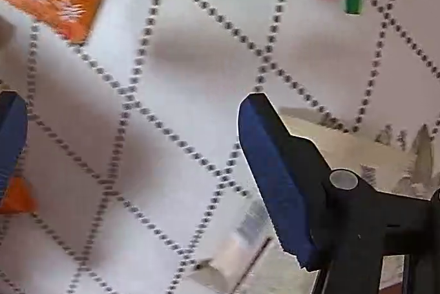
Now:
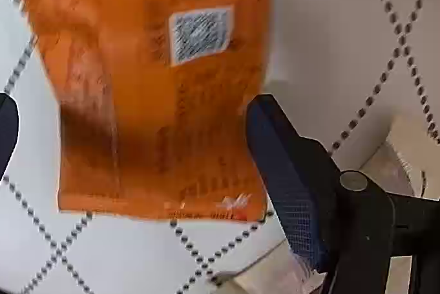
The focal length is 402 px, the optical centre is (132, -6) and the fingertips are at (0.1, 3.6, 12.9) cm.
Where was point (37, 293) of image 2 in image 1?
out of view
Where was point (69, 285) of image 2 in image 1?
[91, 288]
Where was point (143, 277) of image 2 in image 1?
[148, 274]
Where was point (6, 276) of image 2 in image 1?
[48, 292]
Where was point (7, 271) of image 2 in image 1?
[47, 288]
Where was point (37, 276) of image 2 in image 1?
[70, 287]
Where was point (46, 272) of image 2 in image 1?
[77, 282]
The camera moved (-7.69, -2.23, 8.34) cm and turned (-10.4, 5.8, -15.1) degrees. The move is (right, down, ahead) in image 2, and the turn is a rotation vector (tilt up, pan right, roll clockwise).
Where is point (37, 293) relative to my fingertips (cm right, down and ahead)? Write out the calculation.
Match in image 1: out of view, so can't triangulate
Depth by eye: about 13.9 cm
Right of the camera: about -4.2 cm
Down from the camera: about 13.3 cm
From the fingertips = (right, down, depth) - fingertips = (-4.2, 13.3, 13.9) - (0.1, 3.6, 12.9) = (-4.3, 9.7, 1.0) cm
Between the fingers? no
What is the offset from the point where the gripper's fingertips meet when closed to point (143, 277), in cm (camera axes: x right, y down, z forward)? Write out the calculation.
Match in image 1: (148, 274)
Lens distortion: too large to triangulate
Depth by eye: about 12.8 cm
Right of the camera: about 0.4 cm
Down from the camera: about 11.0 cm
From the fingertips = (right, down, depth) - fingertips = (0.4, 11.0, 12.8) - (0.1, 3.6, 12.9) = (0.3, 7.4, -0.1) cm
Between the fingers? no
